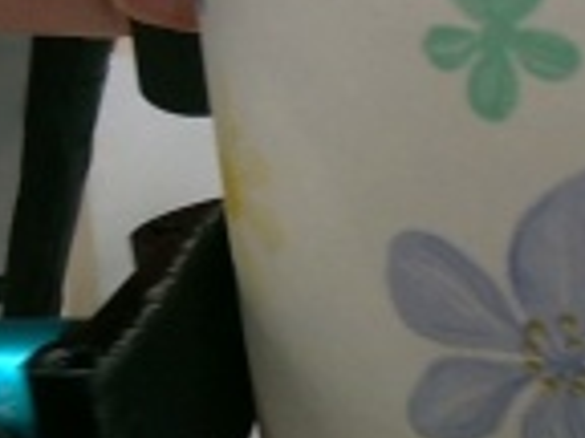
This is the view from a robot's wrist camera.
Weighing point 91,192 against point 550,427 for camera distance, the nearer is point 550,427.
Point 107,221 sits 15.5 inches from the camera.
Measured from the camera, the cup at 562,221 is 2.6 inches away.
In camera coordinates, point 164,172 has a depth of 16.5 inches.
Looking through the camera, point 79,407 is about 3.0 inches away.
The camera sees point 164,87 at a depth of 7.3 inches.
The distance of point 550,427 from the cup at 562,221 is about 0.7 inches.
